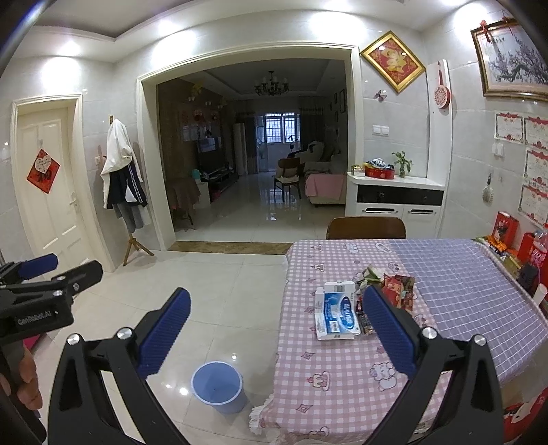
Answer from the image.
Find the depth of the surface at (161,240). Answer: Maybe 91.3 in.
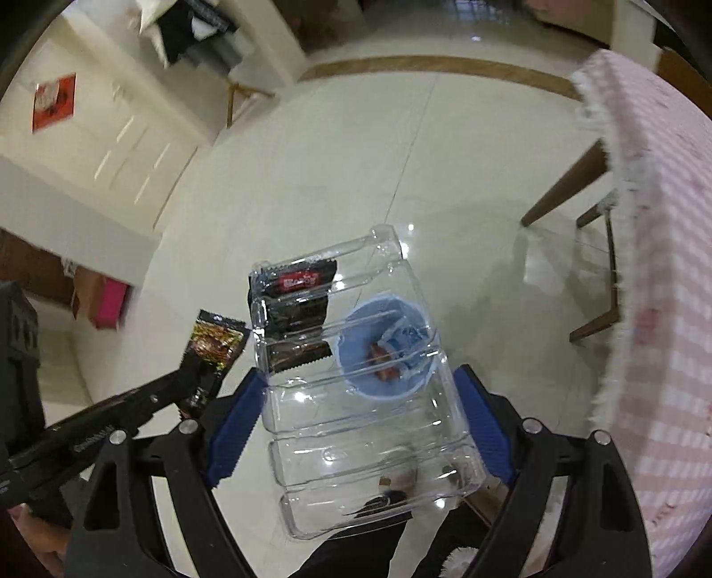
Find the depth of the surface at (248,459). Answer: Maybe 35.9 in.
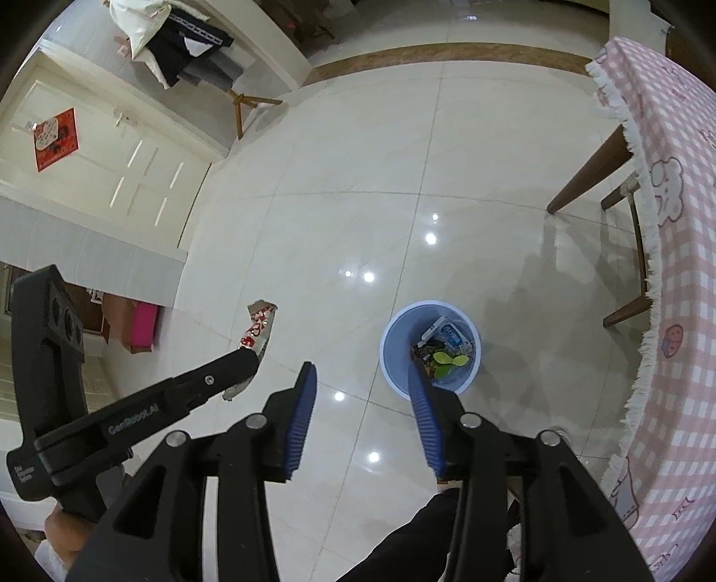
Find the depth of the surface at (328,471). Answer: Maybe 36.4 in.
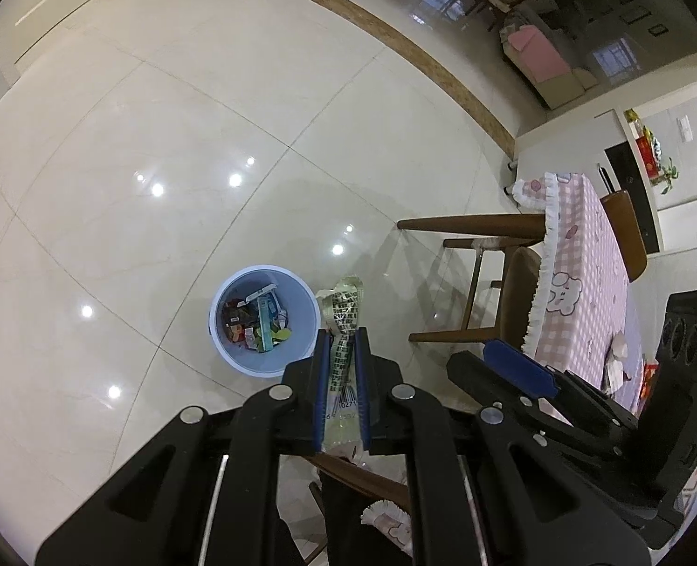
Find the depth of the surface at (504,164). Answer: Maybe 58.6 in.
